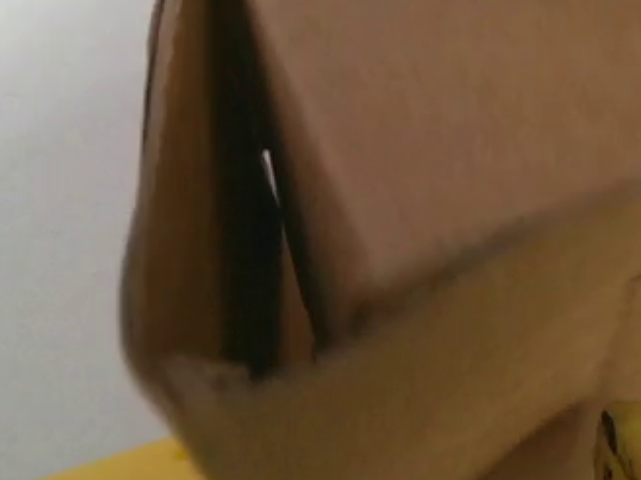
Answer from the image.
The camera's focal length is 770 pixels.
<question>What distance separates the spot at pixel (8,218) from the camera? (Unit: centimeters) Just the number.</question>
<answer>16.9</answer>
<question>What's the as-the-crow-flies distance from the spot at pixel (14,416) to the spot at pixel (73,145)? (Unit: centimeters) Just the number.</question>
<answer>5.7</answer>
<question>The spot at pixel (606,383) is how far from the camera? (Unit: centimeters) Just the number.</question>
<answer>14.2</answer>
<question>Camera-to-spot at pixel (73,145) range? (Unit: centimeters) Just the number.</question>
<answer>17.5</answer>
